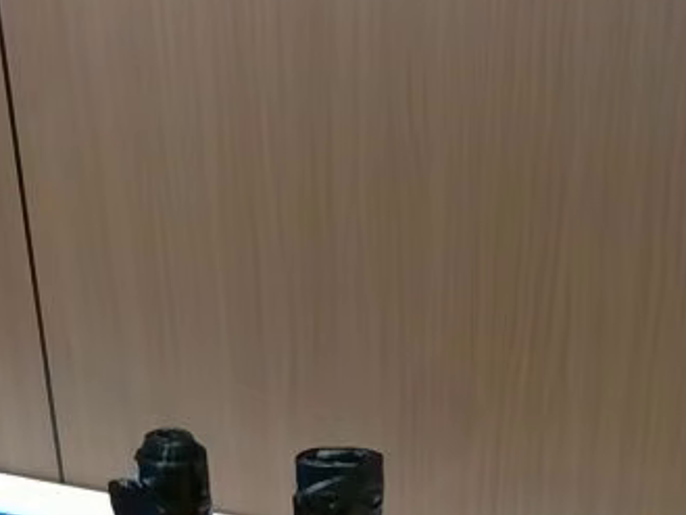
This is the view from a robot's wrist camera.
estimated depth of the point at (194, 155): 63.5 centimetres.
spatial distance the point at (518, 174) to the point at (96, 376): 39.8 centimetres.
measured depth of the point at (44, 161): 68.7 centimetres.
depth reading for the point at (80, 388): 72.1 centimetres.
